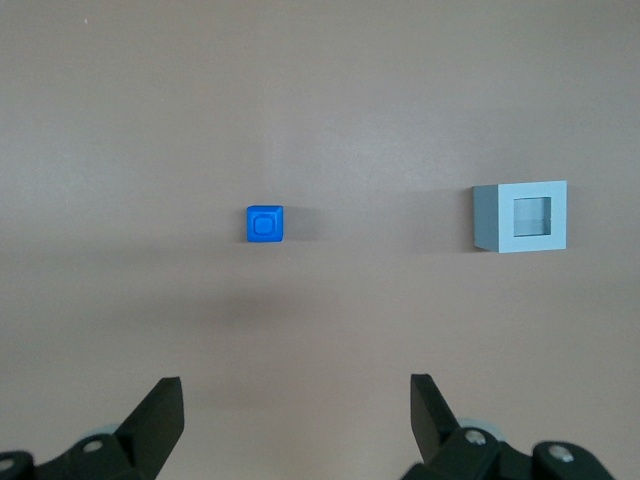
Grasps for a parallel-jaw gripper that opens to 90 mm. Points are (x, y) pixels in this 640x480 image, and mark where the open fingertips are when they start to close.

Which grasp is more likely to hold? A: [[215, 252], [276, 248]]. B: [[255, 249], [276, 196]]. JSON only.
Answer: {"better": "B", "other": "slips"}

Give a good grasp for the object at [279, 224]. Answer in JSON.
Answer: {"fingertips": [[242, 223], [291, 223]]}

